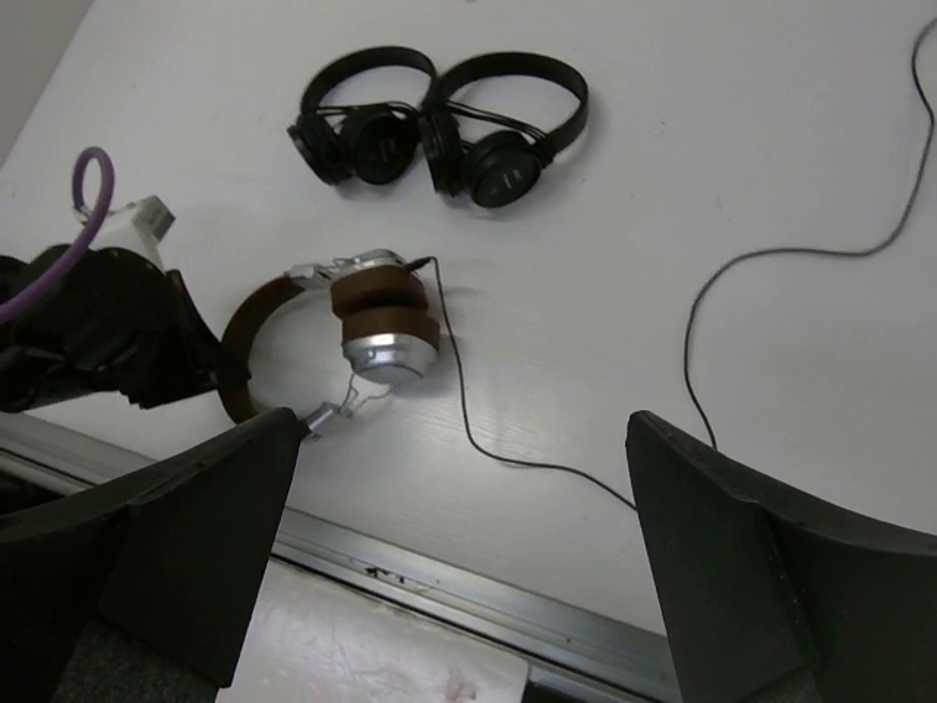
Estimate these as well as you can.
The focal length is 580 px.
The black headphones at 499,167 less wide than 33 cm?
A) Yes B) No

A

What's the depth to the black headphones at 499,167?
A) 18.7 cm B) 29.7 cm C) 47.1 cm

C

